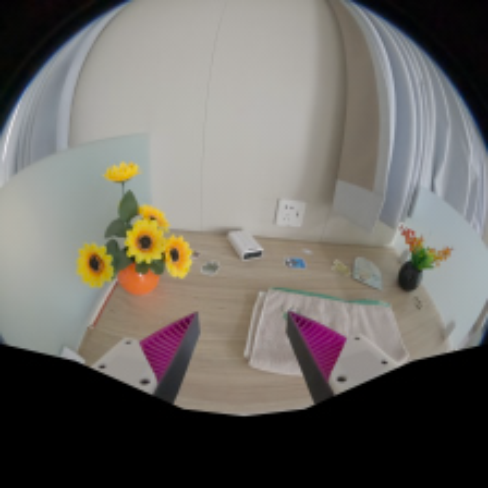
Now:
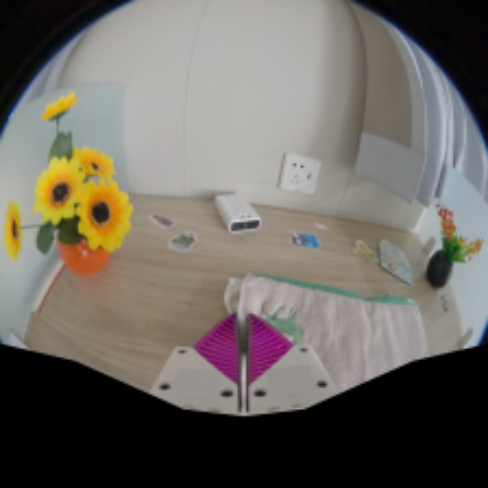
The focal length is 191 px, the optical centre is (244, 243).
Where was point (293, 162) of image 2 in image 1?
[284, 204]
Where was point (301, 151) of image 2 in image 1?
[291, 195]
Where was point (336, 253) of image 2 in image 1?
[318, 271]
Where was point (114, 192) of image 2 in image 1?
[180, 242]
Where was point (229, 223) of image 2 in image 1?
[242, 253]
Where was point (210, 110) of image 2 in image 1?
[223, 165]
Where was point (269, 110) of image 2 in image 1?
[267, 166]
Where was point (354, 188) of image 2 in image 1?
[332, 219]
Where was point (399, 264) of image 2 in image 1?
[370, 275]
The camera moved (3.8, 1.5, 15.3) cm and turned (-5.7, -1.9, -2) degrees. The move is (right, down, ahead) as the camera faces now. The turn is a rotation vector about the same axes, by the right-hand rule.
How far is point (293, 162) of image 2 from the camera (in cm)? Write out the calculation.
Same point in image 1: (284, 204)
Lens distortion: too large to triangulate
Depth: about 39.6 cm
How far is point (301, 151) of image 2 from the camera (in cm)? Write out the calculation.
Same point in image 1: (291, 195)
Lens distortion: too large to triangulate
Depth: about 38.2 cm
